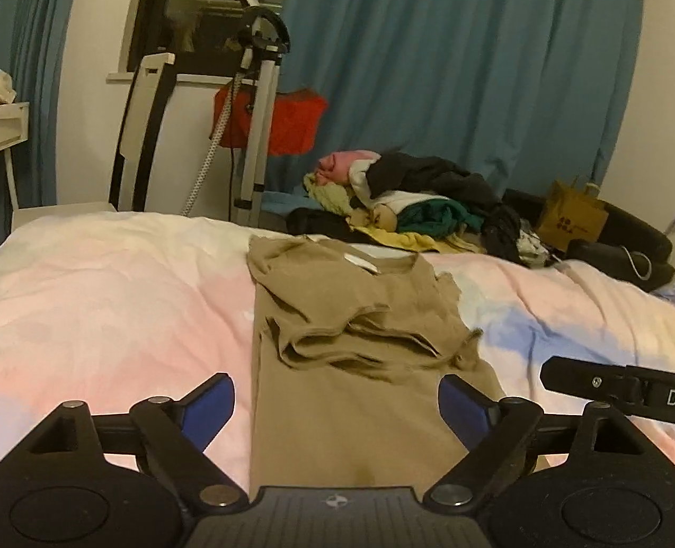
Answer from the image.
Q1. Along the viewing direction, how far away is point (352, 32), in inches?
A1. 52.9in

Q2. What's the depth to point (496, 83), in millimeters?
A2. 1460mm

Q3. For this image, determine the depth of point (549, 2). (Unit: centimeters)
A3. 129.2cm

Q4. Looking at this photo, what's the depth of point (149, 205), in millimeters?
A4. 1552mm

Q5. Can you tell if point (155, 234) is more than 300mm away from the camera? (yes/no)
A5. yes

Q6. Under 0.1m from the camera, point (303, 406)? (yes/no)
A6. no

